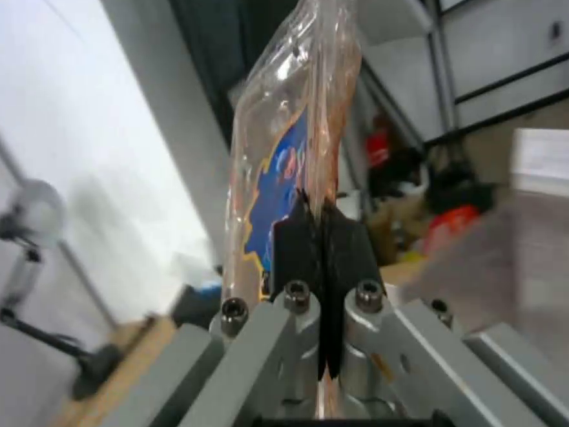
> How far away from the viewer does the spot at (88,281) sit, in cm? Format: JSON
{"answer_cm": 108.9}
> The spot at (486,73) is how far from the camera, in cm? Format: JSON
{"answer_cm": 282.4}
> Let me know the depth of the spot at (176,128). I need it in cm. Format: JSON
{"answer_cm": 78.6}
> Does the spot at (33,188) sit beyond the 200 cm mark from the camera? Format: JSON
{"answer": false}
